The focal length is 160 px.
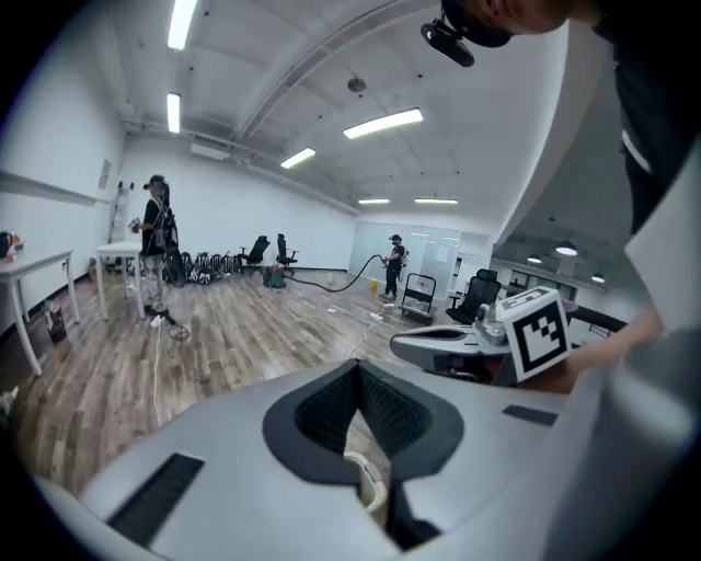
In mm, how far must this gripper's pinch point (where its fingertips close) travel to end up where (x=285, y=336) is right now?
1861

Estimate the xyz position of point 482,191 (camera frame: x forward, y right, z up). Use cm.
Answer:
(402.6, 397.6, 268.5)

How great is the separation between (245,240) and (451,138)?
18.983ft

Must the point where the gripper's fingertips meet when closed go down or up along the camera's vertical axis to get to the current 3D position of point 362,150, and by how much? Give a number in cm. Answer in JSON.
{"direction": "up", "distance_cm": 341.6}

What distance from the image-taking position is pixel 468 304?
232.4 cm

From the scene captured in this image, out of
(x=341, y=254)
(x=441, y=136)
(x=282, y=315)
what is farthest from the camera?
(x=341, y=254)

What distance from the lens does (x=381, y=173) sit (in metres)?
4.816

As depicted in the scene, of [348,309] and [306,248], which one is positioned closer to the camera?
[348,309]

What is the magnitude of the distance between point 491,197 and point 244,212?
7501 mm

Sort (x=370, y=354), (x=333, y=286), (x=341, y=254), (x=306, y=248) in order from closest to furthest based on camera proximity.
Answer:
(x=370, y=354), (x=333, y=286), (x=306, y=248), (x=341, y=254)

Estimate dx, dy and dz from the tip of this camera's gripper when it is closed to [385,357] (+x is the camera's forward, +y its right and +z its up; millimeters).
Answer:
(1538, 318, -809)

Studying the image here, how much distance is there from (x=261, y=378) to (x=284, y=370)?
19.7 cm

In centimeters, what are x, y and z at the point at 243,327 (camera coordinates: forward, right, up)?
(165.6, -127.9, -57.6)

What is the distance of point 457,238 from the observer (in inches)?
194.46

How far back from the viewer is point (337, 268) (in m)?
7.097

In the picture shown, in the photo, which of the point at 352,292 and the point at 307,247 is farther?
the point at 307,247

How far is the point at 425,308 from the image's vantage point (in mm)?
2898

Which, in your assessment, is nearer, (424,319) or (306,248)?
(424,319)

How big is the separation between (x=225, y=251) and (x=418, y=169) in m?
5.989

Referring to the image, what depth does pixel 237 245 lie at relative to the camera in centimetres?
410.3

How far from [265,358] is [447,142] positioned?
191.23 inches

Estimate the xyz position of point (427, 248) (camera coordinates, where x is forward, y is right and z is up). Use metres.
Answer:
(5.493, 2.579, 1.031)

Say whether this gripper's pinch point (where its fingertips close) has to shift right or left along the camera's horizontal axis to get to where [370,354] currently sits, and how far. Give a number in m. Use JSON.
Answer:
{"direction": "right", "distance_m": 0.166}

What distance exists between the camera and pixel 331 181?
5.398m

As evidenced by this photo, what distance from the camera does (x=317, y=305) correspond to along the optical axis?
2.847 metres

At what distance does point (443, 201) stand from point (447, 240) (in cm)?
150.8

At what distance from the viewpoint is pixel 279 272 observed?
3.309 m
